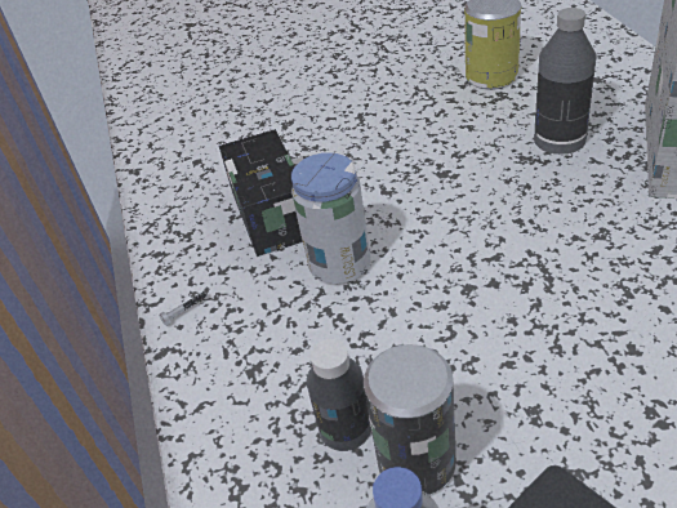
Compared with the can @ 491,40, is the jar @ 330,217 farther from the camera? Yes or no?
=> no
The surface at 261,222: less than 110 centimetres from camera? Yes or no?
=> yes
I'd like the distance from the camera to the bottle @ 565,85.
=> Looks like 84 centimetres.
